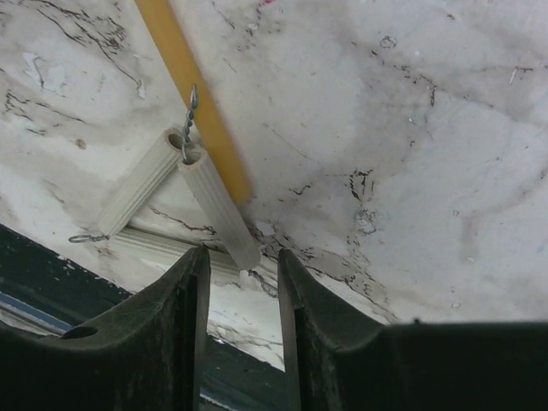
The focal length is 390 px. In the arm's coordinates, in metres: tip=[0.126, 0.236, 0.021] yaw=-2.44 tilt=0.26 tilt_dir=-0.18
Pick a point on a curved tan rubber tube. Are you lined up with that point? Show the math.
Curved tan rubber tube: pixel (234, 182)
Spot straight below the gripper: (245, 250)
Gap right in the image ~ -0.003 m
Gap up in the image ~ 0.029 m
Image right, in the arm's axes = (cos(yaw), sin(yaw)) = (cos(-2.44), sin(-2.44)) = (-0.764, -0.645)
Image up, in the arm's axes = (-sin(yaw), cos(yaw)) = (0.645, -0.764)
Move = gap right * image right + gap up * image up = -0.003 * (-0.764, -0.645) + 0.029 * (0.645, -0.764) = (0.021, -0.020) m
New position = tip + move = (0.126, 0.236) + (0.021, -0.020) = (0.147, 0.216) m
Length of the move = sqrt(0.021**2 + (-0.020)**2) = 0.029 m
Lined up (within 0.02 m)? 0.029 >= 0.02, so no
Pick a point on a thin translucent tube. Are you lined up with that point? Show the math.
Thin translucent tube: pixel (157, 163)
Spot straight below the gripper: (245, 250)
Gap right in the image ~ -0.029 m
Gap up in the image ~ 0.035 m
Image right, in the arm's axes = (cos(yaw), sin(yaw)) = (cos(-2.44), sin(-2.44)) = (-0.764, -0.645)
Image up, in the arm's axes = (-sin(yaw), cos(yaw)) = (0.645, -0.764)
Move = gap right * image right + gap up * image up = -0.029 * (-0.764, -0.645) + 0.035 * (0.645, -0.764) = (0.045, -0.008) m
New position = tip + move = (0.126, 0.236) + (0.045, -0.008) = (0.171, 0.228) m
Length of the move = sqrt(0.045**2 + (-0.008)**2) = 0.046 m
Lined up (within 0.02 m)? 0.046 >= 0.02, so no
